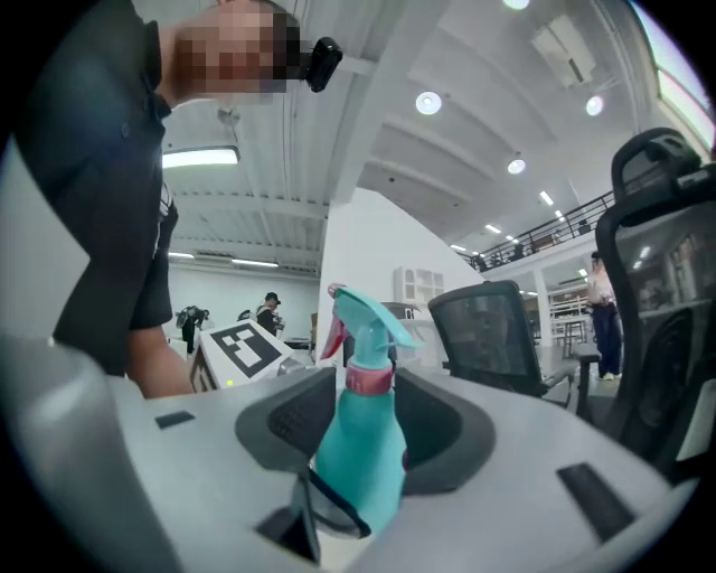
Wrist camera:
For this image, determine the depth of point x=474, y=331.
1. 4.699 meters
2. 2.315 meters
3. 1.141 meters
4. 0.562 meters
4.

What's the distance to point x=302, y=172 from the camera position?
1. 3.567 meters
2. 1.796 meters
2.

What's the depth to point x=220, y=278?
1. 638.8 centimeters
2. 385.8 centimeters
2.

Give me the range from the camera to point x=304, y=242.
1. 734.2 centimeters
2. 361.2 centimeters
2.

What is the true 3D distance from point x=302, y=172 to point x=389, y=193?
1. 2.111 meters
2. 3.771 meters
2.

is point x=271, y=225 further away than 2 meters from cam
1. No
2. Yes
2.

